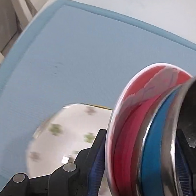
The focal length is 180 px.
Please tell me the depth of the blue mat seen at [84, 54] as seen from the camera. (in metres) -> 0.367
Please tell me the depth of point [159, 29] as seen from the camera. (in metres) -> 0.460
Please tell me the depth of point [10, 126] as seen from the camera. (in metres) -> 0.270
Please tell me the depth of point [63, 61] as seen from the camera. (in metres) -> 0.349
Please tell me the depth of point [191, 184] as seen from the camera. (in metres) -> 0.063
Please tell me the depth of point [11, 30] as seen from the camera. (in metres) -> 1.232
